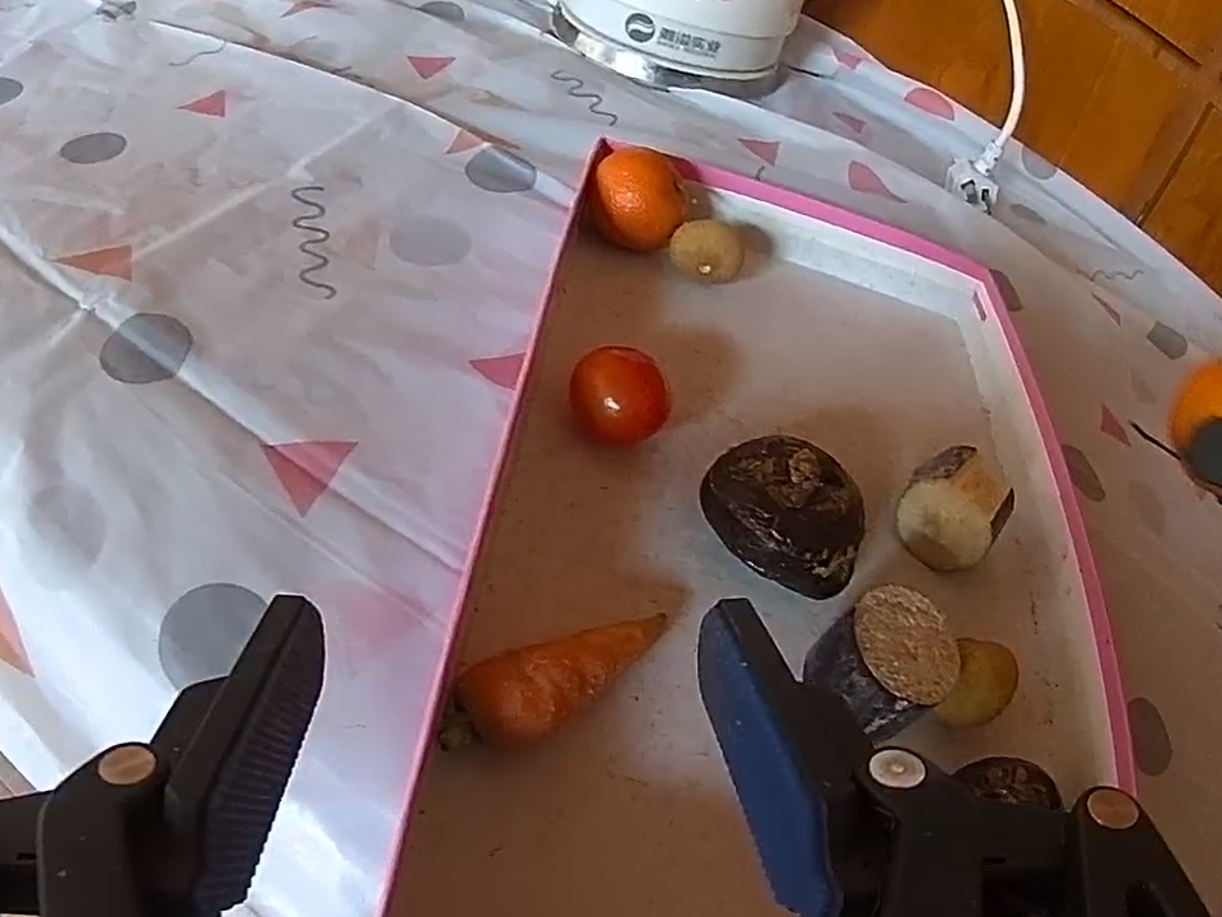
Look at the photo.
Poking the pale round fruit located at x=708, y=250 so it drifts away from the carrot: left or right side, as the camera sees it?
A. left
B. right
A. left
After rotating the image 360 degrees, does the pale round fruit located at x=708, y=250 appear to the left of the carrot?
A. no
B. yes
A. no
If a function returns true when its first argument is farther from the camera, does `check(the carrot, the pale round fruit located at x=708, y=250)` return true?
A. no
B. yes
A. no
